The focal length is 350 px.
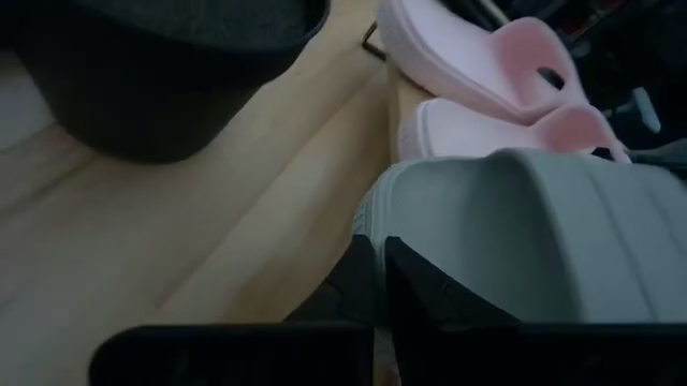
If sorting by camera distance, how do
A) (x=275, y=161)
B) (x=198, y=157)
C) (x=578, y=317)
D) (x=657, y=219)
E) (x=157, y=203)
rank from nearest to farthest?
(x=578, y=317) < (x=657, y=219) < (x=157, y=203) < (x=198, y=157) < (x=275, y=161)

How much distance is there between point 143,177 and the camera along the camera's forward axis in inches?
6.74

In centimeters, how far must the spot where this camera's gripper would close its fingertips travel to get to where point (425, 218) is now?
3.4

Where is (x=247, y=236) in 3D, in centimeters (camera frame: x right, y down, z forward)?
(-5.3, 2.2, 18.7)

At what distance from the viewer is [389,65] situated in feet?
0.816

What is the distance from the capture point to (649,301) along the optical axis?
11.9 cm

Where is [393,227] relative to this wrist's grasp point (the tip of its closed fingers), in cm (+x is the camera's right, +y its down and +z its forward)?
(0.7, -0.8, 1.4)

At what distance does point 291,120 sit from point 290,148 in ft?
0.078

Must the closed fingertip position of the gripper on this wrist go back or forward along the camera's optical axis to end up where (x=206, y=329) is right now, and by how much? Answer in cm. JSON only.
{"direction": "back", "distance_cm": 7.4}

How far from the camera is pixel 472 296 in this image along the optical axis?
6.8 centimetres

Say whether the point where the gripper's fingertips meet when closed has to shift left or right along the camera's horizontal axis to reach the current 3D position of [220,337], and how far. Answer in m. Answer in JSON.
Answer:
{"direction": "left", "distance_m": 0.023}

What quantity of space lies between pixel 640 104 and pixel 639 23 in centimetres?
161.9

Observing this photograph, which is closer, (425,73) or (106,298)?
(106,298)

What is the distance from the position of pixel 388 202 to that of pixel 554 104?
0.209m

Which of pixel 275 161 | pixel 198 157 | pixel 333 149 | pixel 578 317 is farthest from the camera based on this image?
pixel 333 149

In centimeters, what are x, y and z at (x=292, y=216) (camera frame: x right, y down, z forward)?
(-3.2, 1.2, 20.8)

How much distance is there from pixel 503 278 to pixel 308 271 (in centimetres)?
10.6

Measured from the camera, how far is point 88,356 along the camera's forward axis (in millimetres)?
132

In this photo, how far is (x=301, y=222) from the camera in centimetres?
20.9

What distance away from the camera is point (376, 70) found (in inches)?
12.82

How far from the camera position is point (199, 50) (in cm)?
9.9

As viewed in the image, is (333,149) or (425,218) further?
(333,149)

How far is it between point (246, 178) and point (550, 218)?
0.505 ft

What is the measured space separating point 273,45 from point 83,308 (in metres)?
0.126

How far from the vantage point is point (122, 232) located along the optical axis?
156mm

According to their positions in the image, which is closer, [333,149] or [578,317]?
[578,317]

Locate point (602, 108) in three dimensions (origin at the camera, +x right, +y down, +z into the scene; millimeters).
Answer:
(379, -129, 507)
